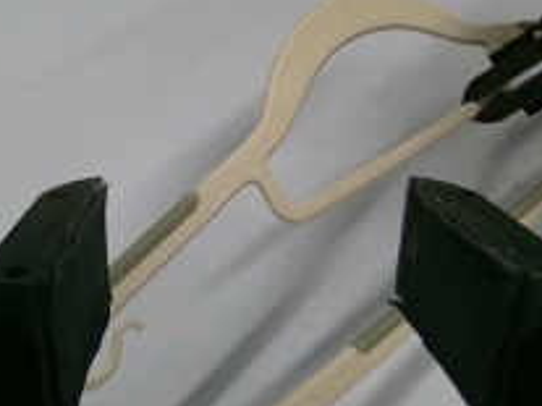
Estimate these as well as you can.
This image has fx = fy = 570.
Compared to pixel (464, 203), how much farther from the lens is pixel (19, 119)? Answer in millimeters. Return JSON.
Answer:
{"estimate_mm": 189}
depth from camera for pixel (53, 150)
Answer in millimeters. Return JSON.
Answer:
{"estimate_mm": 281}
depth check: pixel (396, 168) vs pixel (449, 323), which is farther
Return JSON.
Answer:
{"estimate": "pixel (396, 168)"}
